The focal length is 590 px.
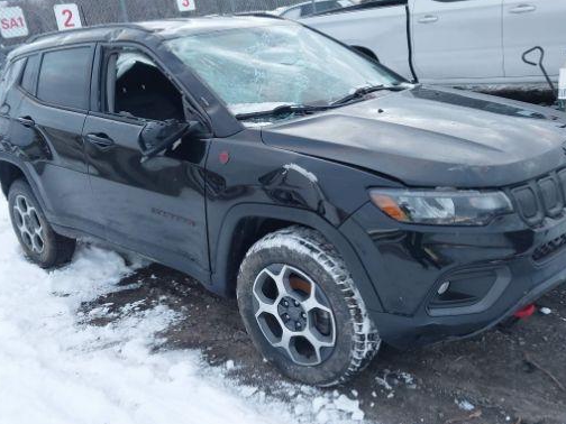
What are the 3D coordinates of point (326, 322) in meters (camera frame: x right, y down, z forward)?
(0.20, 0.52, 2.79)

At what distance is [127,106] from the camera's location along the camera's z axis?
11.8ft

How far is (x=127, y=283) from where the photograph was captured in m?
4.37

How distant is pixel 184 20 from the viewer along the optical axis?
3790 mm

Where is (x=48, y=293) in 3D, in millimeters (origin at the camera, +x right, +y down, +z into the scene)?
(-1740, 606, 4302)

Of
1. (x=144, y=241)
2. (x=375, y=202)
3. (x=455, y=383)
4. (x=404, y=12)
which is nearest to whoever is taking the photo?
(x=375, y=202)

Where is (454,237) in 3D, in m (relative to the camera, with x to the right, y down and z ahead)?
(0.68, 0.10, 2.37)

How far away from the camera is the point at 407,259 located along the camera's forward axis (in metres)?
2.40

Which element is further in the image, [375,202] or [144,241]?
[144,241]

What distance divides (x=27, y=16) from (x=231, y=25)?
12.3 m

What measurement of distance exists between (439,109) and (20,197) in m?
3.36

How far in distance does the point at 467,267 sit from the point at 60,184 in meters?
2.92

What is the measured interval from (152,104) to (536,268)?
2268 mm

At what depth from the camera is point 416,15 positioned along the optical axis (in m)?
6.81

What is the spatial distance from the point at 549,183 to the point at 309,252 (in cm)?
107

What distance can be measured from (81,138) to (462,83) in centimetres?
451

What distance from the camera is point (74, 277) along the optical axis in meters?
4.52

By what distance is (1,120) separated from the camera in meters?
4.62

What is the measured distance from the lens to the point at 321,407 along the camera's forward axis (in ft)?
9.16

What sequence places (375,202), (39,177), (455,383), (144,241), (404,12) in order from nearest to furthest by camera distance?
(375,202), (455,383), (144,241), (39,177), (404,12)

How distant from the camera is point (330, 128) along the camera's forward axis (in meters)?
2.83

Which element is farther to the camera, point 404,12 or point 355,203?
point 404,12

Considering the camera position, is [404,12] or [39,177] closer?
[39,177]
